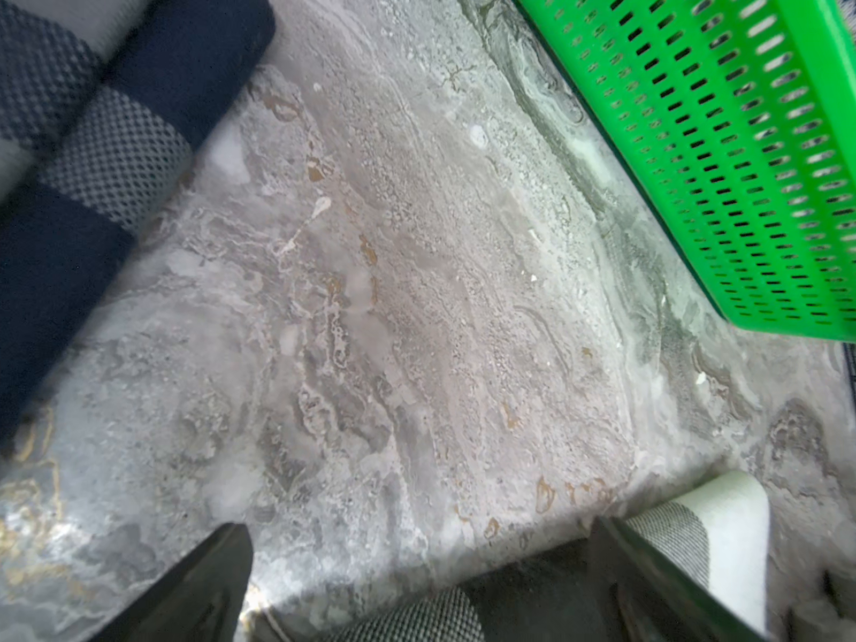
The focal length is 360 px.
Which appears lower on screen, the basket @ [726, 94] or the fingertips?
the fingertips
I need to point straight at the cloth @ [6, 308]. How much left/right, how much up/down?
10.2 centimeters to the left, 5.2 centimeters up
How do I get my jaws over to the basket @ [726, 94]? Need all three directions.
12.9 centimeters to the right, 10.1 centimeters up, 11.4 centimeters forward
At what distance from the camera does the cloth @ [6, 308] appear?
about 8.8 centimeters
